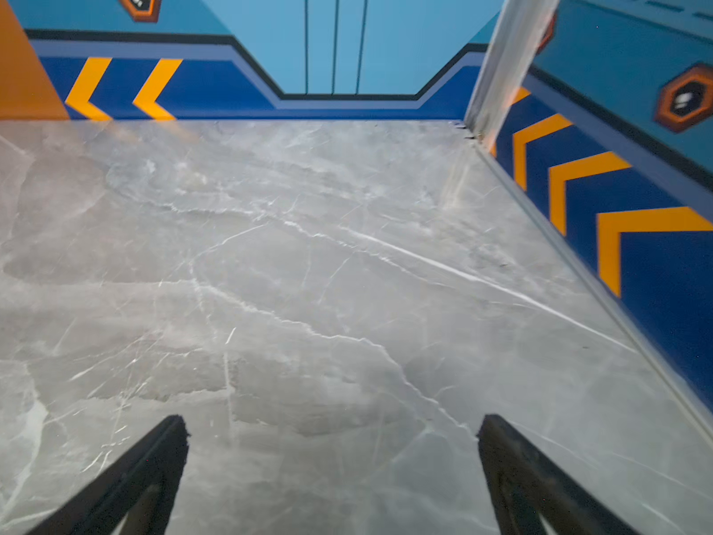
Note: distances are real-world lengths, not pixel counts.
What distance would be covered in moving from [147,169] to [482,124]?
1.483ft

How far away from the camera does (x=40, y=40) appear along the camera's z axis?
31.2 centimetres

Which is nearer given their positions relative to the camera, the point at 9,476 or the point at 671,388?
the point at 9,476

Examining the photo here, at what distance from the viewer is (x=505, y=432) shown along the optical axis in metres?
0.087

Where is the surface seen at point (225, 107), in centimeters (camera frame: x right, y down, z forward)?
(-18.6, -21.3, 40.5)

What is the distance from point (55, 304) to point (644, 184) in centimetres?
48.4

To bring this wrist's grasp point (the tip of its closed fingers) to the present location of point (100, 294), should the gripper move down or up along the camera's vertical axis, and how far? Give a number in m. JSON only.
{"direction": "up", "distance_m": 0.030}

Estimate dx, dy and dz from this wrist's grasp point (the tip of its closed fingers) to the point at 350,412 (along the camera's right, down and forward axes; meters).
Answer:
(0.005, 0.030, 0.080)

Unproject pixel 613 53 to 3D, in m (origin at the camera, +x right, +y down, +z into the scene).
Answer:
(0.247, -0.195, 0.308)

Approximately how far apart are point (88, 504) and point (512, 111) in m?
0.532

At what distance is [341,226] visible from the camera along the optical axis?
0.273 meters

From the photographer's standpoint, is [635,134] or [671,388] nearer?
[671,388]

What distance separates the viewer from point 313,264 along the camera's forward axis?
0.241 m

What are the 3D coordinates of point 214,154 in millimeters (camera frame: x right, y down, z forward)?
(-162, -120, 323)

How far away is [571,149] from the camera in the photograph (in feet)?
1.172

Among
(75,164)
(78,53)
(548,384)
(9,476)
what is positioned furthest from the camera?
(78,53)

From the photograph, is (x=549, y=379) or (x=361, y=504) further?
(x=549, y=379)

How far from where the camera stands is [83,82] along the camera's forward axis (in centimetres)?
34.8

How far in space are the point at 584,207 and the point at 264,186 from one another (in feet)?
1.124

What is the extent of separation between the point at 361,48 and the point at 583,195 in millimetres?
314

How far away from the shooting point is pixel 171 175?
0.290m

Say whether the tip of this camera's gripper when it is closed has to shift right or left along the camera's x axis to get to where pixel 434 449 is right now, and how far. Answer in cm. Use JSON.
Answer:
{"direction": "right", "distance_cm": 5.0}

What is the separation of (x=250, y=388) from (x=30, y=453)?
0.357ft

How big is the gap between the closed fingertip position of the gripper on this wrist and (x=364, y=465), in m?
0.082

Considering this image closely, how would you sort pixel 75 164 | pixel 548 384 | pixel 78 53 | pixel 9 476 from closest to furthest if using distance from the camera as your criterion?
1. pixel 9 476
2. pixel 548 384
3. pixel 75 164
4. pixel 78 53

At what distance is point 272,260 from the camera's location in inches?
9.33

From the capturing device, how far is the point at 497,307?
0.775 feet
